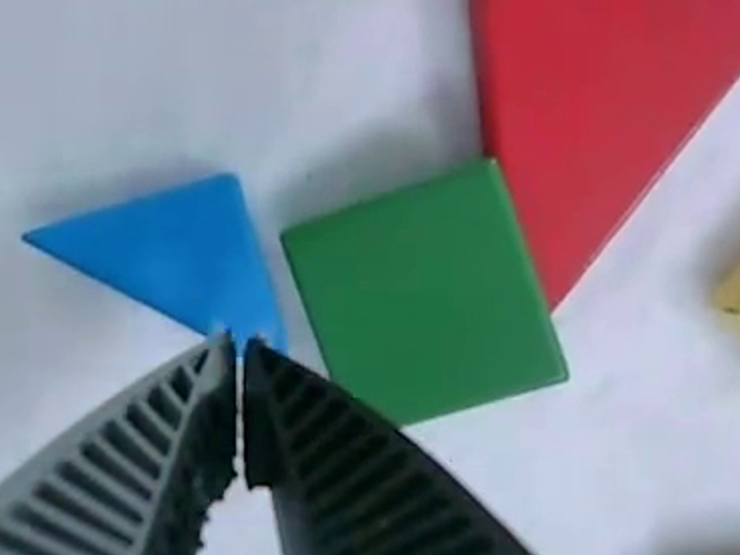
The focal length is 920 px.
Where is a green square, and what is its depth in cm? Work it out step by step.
Location: (426, 291)
Opposite edges: (385, 192), (462, 409)
Span in pixels = √((462 - 385)² + (409 - 192)²) = 230 px
True span ≈ 3.4 cm
Distance = focal length × true span / span in pixels = 920 × 3.4 / 230 = 13.6 cm
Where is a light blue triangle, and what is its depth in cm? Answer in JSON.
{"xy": [172, 255], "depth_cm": 13.4}
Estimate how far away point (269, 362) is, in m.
0.122
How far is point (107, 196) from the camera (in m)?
0.140
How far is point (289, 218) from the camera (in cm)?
14.2
